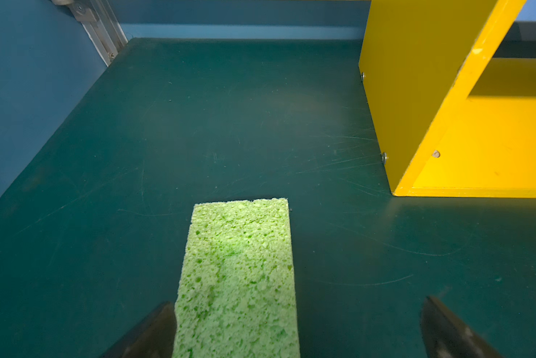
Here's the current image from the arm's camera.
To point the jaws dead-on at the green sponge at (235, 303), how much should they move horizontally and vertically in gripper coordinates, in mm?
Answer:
left 36mm, down 45mm
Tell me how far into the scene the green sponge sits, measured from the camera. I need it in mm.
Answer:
146mm
